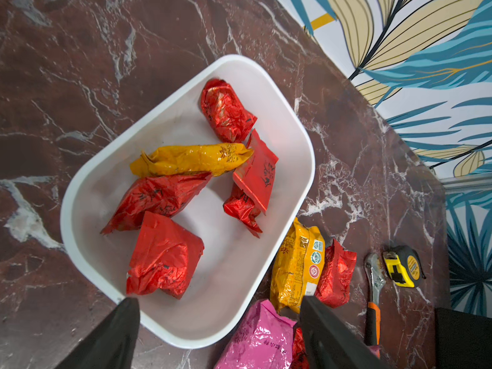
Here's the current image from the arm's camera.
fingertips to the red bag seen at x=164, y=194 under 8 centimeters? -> No.
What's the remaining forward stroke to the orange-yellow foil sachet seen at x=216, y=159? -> 11.7 centimeters.
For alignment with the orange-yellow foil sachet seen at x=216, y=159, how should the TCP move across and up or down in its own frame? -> 0.2 centimeters to the left; 2.3 centimeters up.
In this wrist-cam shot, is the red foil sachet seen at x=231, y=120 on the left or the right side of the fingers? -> Right.
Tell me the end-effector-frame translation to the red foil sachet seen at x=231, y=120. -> 1.5 centimeters to the right; 4.0 centimeters up; 19.6 centimeters forward.
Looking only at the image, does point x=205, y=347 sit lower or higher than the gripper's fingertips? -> Lower.
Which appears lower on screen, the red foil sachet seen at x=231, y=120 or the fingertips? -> The fingertips.
